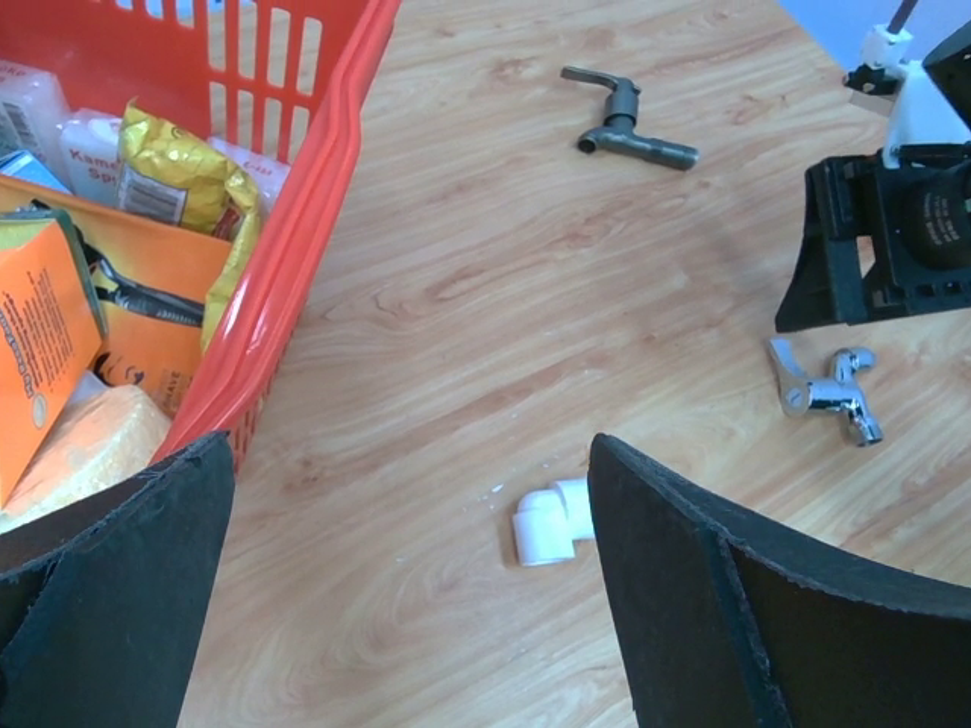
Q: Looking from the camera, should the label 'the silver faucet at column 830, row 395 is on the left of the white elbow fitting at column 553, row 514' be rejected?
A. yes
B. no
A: A
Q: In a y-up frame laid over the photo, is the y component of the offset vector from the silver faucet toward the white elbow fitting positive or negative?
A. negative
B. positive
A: A
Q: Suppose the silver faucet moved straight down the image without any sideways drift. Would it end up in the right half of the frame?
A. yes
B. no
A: A
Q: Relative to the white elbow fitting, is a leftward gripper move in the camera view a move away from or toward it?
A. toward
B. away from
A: B
